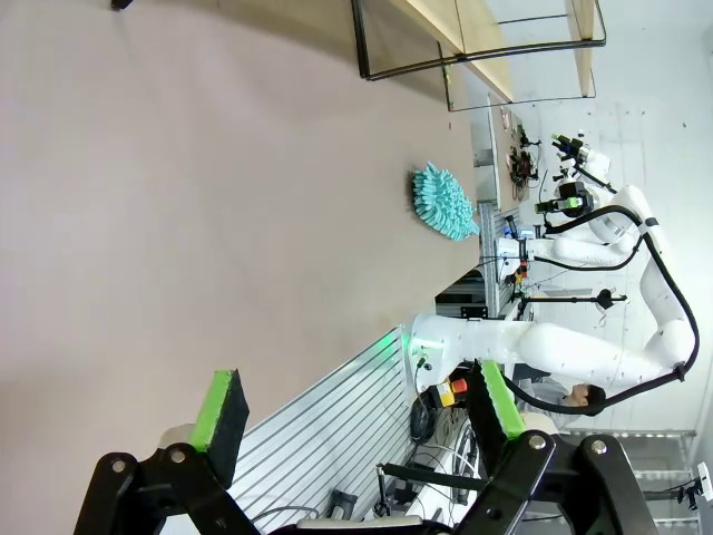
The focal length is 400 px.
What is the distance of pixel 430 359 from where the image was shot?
102.8 cm

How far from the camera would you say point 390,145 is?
64.2cm

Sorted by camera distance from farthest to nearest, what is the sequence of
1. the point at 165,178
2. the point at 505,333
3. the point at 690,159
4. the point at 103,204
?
the point at 690,159, the point at 505,333, the point at 165,178, the point at 103,204

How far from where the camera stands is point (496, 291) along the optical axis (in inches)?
75.48

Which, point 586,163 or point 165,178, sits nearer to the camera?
point 165,178

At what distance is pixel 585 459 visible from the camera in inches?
3.27

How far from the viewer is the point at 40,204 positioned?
0.21m

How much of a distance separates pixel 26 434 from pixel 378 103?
621mm

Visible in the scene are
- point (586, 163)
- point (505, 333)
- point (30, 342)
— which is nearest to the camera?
point (30, 342)

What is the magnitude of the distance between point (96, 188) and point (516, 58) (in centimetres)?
369.9

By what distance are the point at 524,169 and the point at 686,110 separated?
5.469 ft

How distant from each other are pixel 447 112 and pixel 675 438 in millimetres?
3701

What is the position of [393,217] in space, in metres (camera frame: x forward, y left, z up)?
(0.654, -0.061, 0.091)

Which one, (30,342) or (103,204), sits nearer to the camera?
(30,342)

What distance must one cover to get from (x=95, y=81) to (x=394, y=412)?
937mm

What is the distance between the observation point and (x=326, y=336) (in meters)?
0.50

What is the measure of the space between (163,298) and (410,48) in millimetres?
685

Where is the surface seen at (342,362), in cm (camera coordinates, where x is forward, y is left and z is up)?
(52.5, 1.8, -11.8)

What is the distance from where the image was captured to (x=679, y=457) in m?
2.39

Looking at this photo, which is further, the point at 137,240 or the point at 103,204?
the point at 137,240

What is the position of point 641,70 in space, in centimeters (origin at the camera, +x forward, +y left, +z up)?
(238.2, -230.0, 163.5)

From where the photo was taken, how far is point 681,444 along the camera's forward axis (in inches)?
99.45

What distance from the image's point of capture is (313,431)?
0.69 metres
